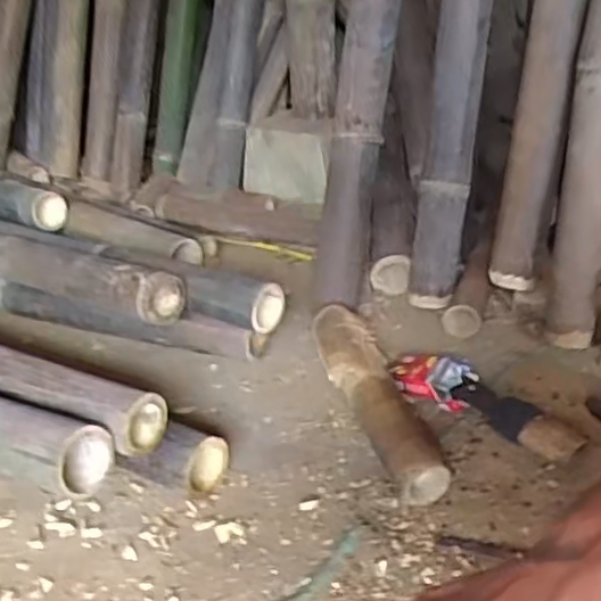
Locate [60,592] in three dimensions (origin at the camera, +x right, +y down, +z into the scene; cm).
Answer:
(-22.7, 27.7, 68.8)

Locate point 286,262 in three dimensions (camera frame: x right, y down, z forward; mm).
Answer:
(-25, -67, 1306)

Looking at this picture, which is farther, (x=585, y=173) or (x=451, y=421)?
(x=585, y=173)

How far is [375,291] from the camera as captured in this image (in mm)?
1145

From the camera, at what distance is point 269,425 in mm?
895

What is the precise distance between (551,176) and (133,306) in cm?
59.0

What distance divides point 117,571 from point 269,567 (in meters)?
0.15

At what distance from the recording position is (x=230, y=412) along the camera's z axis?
0.93m

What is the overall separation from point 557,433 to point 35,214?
0.97m

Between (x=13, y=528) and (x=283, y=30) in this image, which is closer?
(x=13, y=528)

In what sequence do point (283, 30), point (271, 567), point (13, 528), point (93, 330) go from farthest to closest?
point (283, 30) → point (93, 330) → point (13, 528) → point (271, 567)

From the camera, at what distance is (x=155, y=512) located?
773 millimetres

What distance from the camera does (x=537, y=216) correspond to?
40.43 inches

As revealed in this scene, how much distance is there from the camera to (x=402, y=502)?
75.3 centimetres

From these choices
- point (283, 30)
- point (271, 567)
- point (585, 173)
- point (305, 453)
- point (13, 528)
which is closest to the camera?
point (271, 567)

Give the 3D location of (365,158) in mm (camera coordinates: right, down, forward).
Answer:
(91, -196, 1031)

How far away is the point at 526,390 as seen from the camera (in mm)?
893

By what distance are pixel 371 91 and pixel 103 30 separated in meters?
0.91

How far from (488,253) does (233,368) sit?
42.0 cm

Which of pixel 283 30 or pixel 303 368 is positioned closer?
pixel 303 368

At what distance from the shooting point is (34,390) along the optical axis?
2.529 feet

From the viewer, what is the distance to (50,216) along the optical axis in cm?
133.8

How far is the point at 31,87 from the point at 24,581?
4.456 feet
